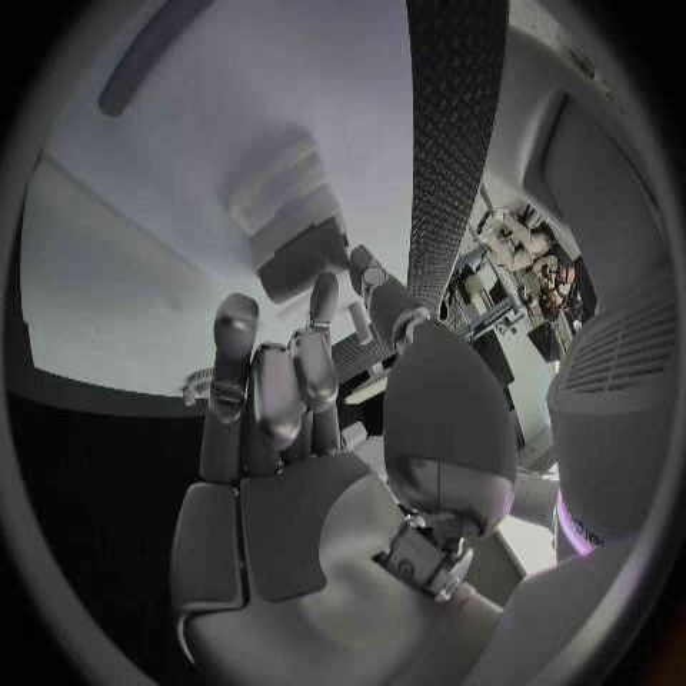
Please report the distance between the lens and point 495,316. In meters, please.
Looks like 0.959 metres.
Tell me the distance from the camera to point 462,206. In meters, please.
About 0.182 metres from the camera.
Depth reading at point 249,280 in meters?
I'd estimate 0.149 metres.
Which one is farther, camera-wise: point 273,313 or point 316,232?
Point 273,313, it's more distant.
Depth reading at point 202,159 in meters?
0.066 metres.
